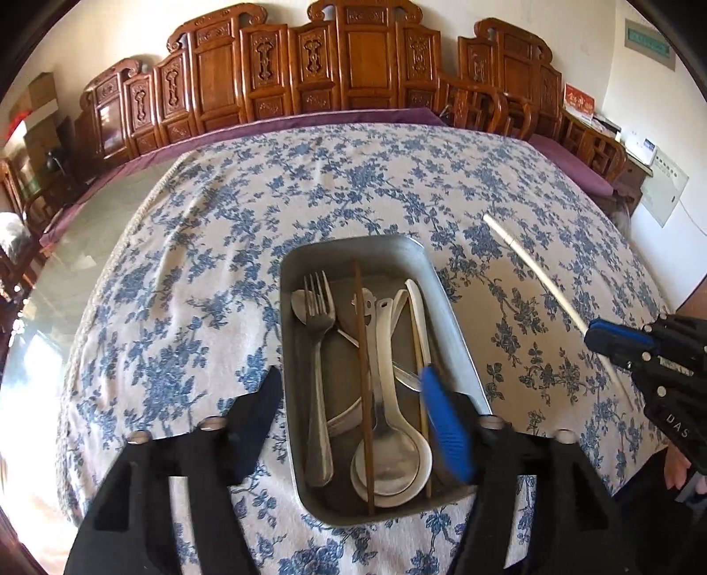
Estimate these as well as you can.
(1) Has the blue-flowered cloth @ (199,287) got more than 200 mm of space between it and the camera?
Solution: yes
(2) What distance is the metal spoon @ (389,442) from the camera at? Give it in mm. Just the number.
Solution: 167
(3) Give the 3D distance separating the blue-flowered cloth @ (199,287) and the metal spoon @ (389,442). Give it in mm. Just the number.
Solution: 250
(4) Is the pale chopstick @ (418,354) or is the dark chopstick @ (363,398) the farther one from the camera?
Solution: pale chopstick
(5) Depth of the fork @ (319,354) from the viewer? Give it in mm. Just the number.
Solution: 211
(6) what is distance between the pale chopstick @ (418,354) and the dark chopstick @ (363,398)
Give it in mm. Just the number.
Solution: 62
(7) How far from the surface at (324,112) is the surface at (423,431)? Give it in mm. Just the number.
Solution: 1293
